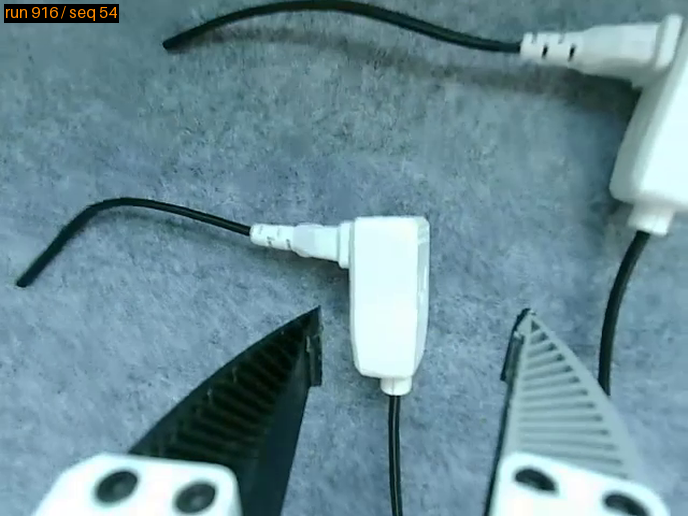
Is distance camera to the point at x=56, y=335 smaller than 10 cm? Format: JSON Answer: {"value": false}
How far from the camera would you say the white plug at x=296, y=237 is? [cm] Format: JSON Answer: {"value_cm": 15.2}
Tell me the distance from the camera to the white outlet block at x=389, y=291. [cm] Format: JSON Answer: {"value_cm": 13.9}
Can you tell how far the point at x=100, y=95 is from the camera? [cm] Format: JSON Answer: {"value_cm": 18.6}
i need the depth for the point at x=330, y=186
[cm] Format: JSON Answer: {"value_cm": 17.0}
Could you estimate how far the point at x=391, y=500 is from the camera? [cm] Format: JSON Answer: {"value_cm": 16.1}
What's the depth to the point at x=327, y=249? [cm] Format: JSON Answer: {"value_cm": 14.5}
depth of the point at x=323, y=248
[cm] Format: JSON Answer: {"value_cm": 14.6}
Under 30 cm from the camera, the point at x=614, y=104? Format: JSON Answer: {"value": true}
